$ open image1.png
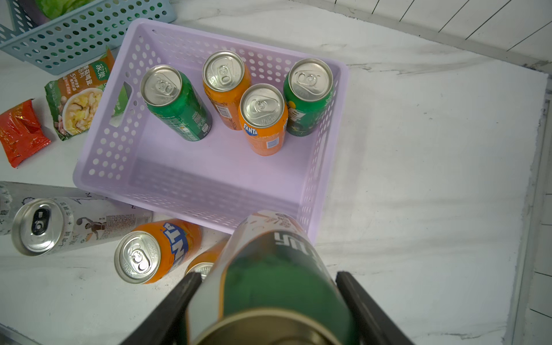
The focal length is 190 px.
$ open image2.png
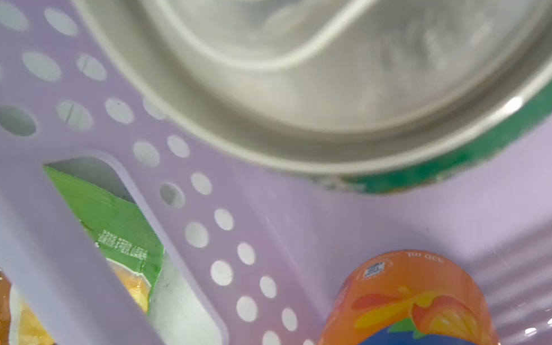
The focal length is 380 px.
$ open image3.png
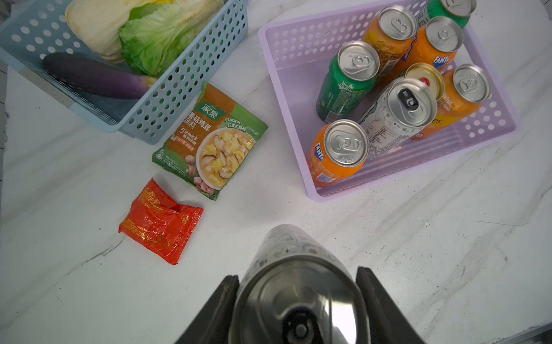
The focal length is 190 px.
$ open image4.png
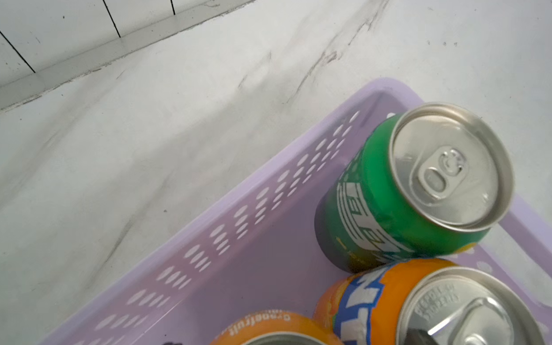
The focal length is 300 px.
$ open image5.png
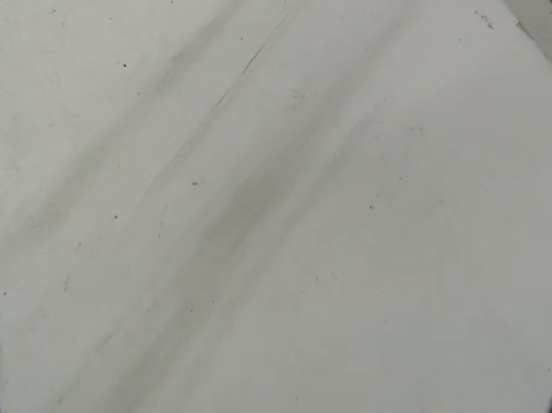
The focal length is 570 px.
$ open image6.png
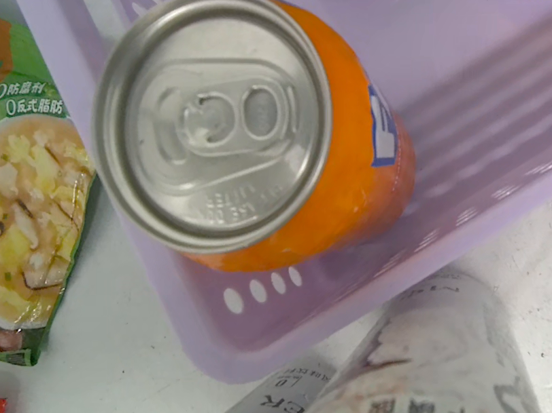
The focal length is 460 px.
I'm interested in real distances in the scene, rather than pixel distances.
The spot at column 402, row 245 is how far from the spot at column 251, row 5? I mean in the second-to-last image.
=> Around 11.4 centimetres
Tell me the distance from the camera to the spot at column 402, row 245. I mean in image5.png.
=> Around 21.3 centimetres
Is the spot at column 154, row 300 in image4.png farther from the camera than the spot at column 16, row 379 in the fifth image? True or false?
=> False
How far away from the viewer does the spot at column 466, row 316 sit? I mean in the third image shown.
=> Around 30.7 centimetres
